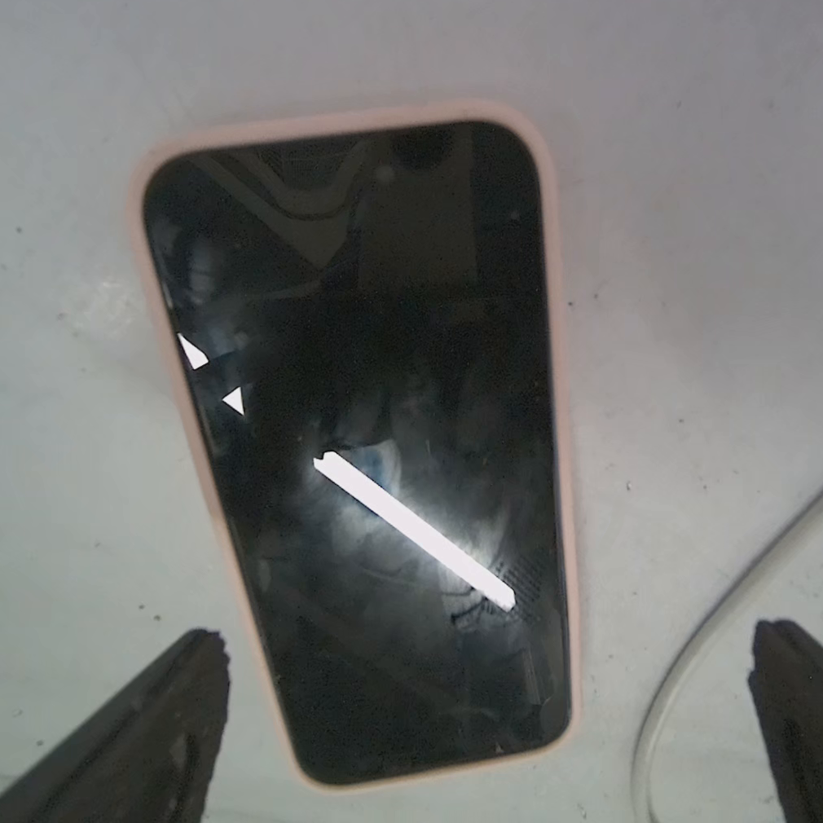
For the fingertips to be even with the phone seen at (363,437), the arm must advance 3.3 centimeters.
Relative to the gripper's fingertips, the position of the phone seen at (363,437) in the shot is higher.
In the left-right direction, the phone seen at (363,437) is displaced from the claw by 2.1 centimeters to the left.
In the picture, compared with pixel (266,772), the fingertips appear higher.
